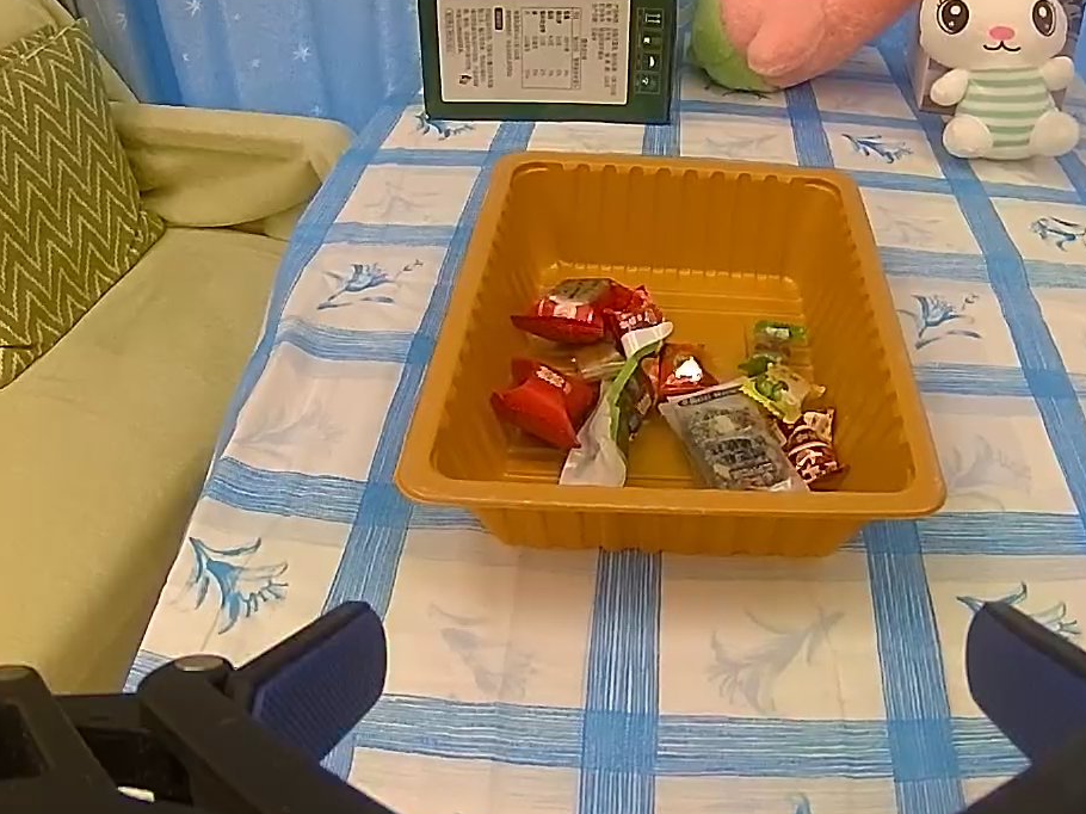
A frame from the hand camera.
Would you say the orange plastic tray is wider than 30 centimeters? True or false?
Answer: false
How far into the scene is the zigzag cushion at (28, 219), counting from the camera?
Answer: 91.5 centimeters
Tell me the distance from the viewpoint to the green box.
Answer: 63.5 centimeters
